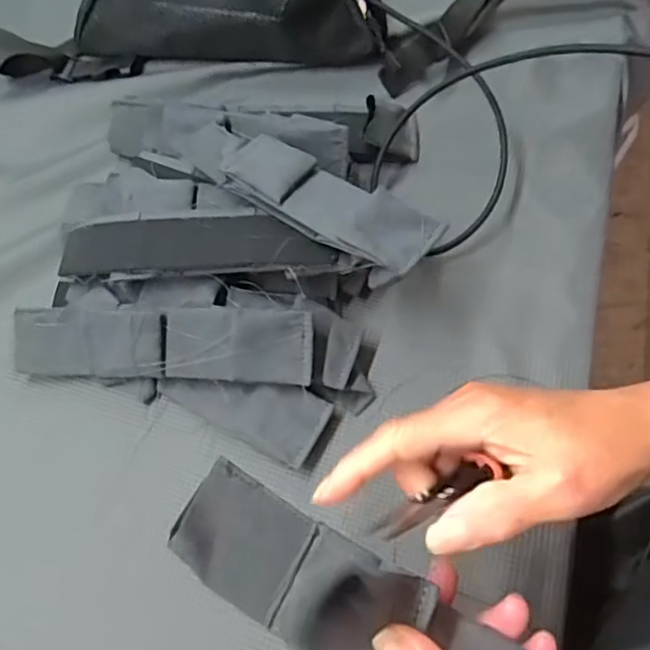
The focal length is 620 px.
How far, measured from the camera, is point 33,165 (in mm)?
510

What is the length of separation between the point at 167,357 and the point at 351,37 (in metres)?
0.335

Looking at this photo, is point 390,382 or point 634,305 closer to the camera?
point 390,382

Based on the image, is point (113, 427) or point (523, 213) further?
point (523, 213)

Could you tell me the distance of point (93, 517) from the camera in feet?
1.283

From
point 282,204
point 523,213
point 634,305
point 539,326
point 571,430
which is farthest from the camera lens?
point 634,305

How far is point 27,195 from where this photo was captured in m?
0.484

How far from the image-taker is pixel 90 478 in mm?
399

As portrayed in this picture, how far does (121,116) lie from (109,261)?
15.7 centimetres

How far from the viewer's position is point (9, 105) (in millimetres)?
549

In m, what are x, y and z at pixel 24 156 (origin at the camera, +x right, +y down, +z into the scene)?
(-0.261, -0.147, 0.516)

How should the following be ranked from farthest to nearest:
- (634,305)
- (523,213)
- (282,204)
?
1. (634,305)
2. (523,213)
3. (282,204)

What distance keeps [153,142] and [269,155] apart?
0.132m

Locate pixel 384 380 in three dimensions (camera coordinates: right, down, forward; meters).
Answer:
(0.039, 0.036, 0.413)

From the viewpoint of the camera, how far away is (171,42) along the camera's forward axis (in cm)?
54.9

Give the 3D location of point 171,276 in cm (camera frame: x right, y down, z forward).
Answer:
(-10.1, -3.2, 39.8)

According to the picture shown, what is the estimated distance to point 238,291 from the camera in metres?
0.414

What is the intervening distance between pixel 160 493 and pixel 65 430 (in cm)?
7.7

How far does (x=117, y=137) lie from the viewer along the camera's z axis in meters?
0.494

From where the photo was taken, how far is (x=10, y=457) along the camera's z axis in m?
0.398

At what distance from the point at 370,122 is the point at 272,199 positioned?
13.0 centimetres

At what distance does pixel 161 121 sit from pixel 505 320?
0.999 feet
